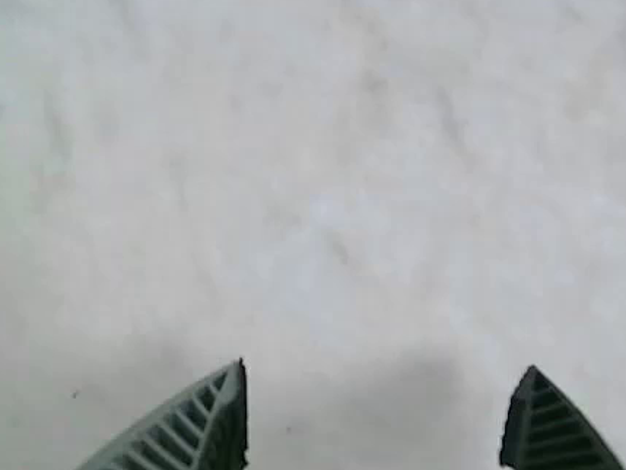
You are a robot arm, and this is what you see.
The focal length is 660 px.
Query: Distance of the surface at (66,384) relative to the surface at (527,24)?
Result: Roughly 12.8 cm in a straight line.
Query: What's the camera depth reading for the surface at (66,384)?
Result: Close to 14.0 cm.
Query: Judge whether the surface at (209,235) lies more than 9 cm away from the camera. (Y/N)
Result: Y
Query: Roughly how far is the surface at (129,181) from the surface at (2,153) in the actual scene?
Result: Somewhere around 3.2 cm.
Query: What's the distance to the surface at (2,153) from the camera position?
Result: Close to 15.3 cm.
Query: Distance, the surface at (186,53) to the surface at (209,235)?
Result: Roughly 4.4 cm in a straight line.
